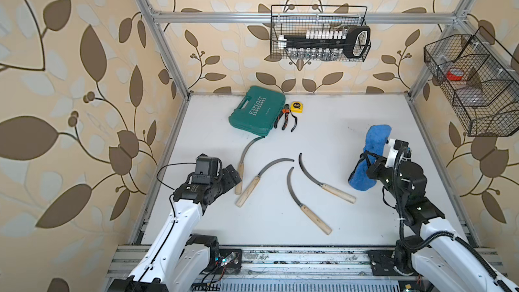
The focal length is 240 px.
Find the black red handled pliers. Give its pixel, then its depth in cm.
(286, 111), 114.4 cm
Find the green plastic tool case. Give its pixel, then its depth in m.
(257, 111), 1.091 m
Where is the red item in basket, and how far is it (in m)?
(455, 73), 0.822 m
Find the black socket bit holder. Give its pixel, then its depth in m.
(354, 41), 0.853 m
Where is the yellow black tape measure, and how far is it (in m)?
(296, 106), 1.147 m
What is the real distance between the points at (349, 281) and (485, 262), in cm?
38.6
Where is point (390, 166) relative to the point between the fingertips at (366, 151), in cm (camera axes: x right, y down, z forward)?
4.1, 3.1, -9.6
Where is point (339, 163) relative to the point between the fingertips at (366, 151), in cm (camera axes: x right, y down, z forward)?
-5.8, 7.0, 15.0
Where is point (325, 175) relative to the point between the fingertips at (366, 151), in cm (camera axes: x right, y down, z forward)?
-12.2, 11.0, 11.8
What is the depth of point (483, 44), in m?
0.797
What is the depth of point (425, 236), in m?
0.569
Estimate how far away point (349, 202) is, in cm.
87.3
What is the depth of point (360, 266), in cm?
75.7
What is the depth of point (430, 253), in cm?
61.9
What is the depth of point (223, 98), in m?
1.233
